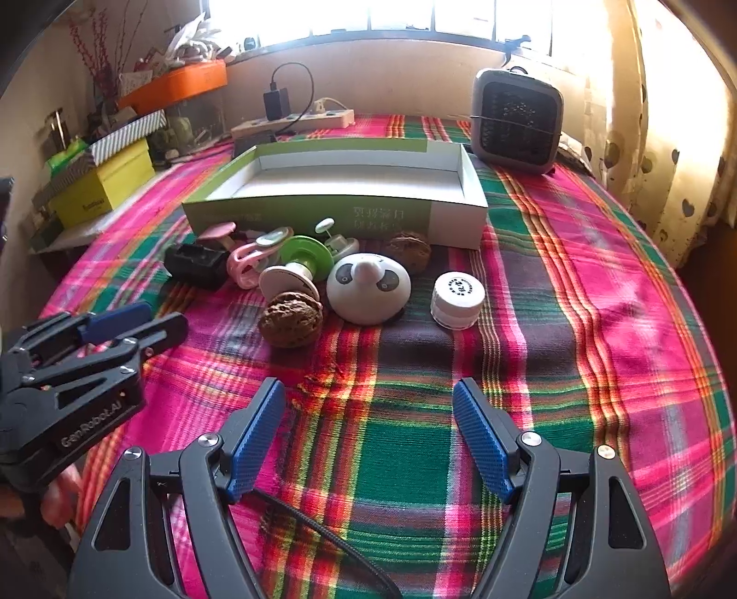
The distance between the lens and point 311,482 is 10 cm.
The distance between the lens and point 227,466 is 6 cm.
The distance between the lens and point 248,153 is 27 cm.
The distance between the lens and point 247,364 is 13 cm.
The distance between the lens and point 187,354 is 14 cm.
